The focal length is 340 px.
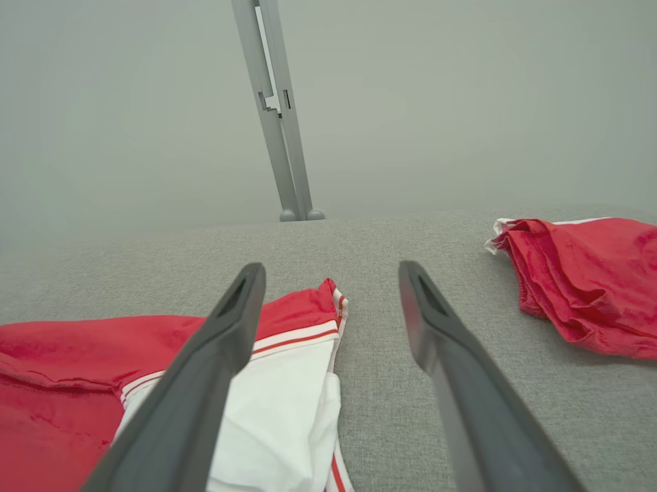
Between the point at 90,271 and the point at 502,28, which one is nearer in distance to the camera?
the point at 90,271

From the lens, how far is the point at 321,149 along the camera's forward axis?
700 mm

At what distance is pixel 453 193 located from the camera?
0.715 m

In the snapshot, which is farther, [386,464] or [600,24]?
[600,24]

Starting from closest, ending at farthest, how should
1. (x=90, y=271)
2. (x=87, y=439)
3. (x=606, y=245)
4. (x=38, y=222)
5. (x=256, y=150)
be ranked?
(x=87, y=439) → (x=606, y=245) → (x=90, y=271) → (x=256, y=150) → (x=38, y=222)

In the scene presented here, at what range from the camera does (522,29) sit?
54.2 centimetres

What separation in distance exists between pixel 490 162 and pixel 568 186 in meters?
0.166

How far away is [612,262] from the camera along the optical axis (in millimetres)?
258

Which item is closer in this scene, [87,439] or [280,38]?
[87,439]

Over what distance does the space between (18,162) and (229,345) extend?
1.085 m

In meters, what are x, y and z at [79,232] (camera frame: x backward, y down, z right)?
(-0.916, -0.037, -0.698)

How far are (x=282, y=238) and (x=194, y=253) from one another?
11.6 cm

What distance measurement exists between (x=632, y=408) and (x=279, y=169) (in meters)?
0.675

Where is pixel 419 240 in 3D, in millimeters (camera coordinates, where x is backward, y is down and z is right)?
(-390, -6, 106)

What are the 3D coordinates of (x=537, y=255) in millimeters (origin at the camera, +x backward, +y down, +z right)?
(-280, 8, 173)

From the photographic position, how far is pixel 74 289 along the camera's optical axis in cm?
39.3

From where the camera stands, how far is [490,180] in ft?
2.263

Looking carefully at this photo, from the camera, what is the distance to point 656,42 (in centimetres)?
52.3

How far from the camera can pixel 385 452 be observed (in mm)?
203

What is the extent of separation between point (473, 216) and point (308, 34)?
431 millimetres

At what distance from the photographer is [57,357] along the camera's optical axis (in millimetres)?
284

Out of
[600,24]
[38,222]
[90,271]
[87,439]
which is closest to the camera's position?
[87,439]

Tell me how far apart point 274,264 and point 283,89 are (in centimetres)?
41.9
